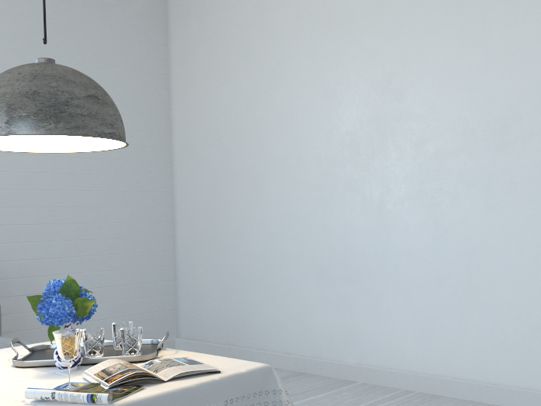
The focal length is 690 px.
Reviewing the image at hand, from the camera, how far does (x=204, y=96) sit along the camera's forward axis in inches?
262

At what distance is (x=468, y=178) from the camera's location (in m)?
4.66

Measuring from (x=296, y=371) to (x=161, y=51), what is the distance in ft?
11.3

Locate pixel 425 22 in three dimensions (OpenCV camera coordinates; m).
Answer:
(1.11, -1.29, 4.90)

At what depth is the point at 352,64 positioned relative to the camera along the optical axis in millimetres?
5375

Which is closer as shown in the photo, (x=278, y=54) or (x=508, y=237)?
(x=508, y=237)

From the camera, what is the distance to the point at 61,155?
20.4ft

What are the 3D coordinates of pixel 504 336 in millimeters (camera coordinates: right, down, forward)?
(1550, 885, 4466)

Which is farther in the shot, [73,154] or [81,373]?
[73,154]

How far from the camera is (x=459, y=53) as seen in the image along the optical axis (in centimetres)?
471

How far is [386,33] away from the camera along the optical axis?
515cm

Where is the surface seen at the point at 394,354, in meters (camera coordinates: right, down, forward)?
(0.93, 1.14, 5.09)

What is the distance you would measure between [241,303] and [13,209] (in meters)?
2.11

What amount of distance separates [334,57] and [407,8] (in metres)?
0.74

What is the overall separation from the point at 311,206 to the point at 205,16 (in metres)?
2.25

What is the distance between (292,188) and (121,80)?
2079mm

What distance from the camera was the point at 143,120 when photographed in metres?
6.83

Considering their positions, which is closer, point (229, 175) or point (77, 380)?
point (77, 380)

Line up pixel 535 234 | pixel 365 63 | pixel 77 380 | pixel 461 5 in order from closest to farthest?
pixel 77 380, pixel 535 234, pixel 461 5, pixel 365 63

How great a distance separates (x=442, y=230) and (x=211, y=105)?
9.00ft

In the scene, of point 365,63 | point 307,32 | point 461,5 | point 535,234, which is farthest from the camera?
point 307,32

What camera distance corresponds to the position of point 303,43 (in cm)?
574

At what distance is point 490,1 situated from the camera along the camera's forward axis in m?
4.55
